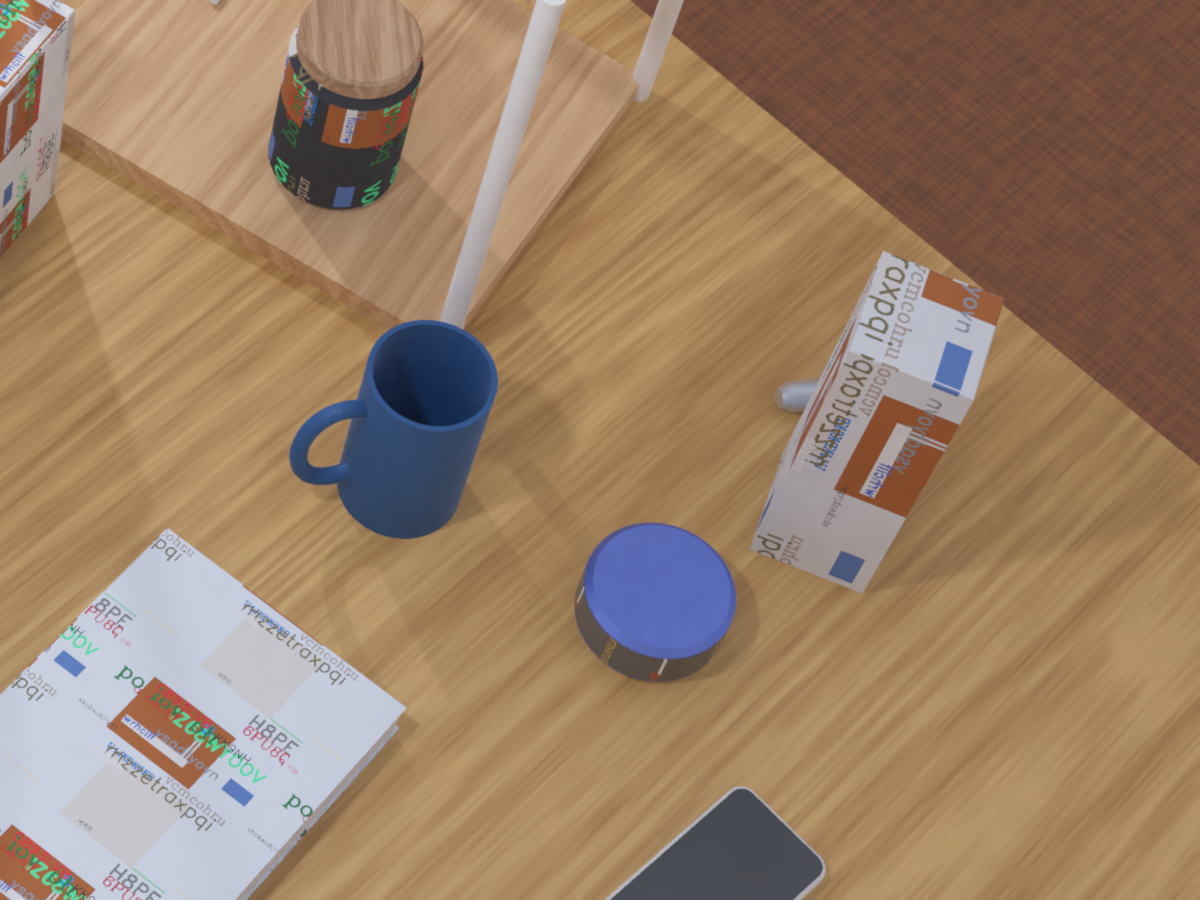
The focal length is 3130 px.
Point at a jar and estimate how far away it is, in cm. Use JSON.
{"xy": [346, 101], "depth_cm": 172.6}
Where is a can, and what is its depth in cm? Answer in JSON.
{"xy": [654, 602], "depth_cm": 169.4}
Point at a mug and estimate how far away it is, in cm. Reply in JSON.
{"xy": [398, 453], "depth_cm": 165.2}
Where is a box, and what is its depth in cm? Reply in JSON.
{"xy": [877, 421], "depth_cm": 163.8}
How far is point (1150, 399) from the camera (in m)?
2.692
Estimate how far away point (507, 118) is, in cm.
159.6
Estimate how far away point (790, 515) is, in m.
1.729
